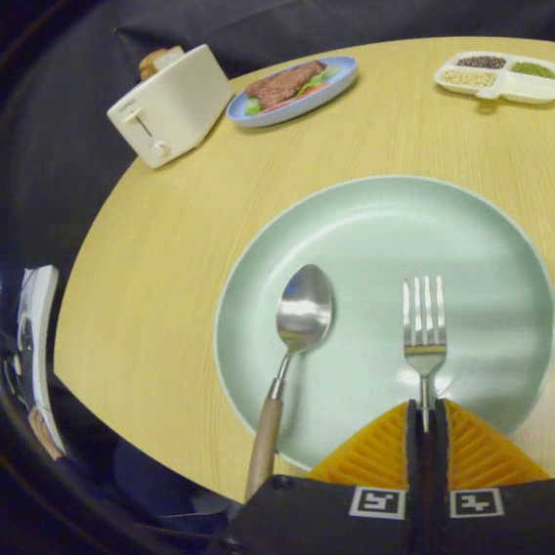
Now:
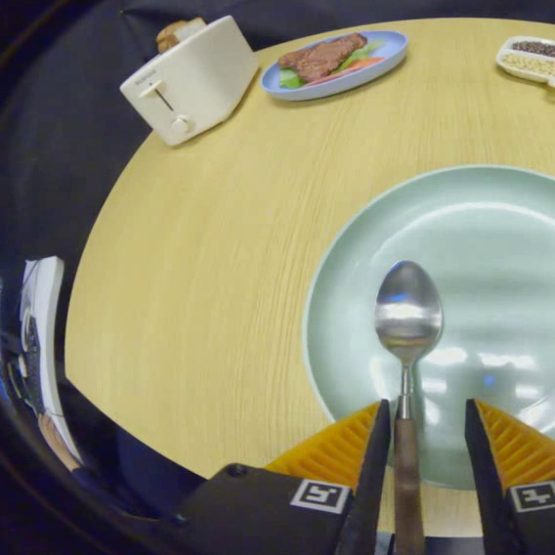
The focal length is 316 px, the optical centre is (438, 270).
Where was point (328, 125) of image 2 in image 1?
[277, 149]
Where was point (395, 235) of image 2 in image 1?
[304, 242]
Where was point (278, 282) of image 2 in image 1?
[218, 285]
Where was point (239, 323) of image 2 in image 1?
[188, 319]
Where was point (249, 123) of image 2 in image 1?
[217, 148]
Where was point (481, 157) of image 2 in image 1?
[397, 171]
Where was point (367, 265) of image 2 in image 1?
[277, 269]
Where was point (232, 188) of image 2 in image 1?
[196, 206]
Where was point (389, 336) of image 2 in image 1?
[284, 330]
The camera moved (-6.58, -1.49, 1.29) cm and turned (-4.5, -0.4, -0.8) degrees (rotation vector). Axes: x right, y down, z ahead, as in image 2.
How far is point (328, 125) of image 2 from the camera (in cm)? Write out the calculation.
Match in image 1: (277, 149)
Lens distortion: too large to triangulate
Estimated depth: about 26.9 cm
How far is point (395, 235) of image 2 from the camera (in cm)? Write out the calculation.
Match in image 1: (304, 242)
Lens distortion: too large to triangulate
Estimated depth: about 19.4 cm
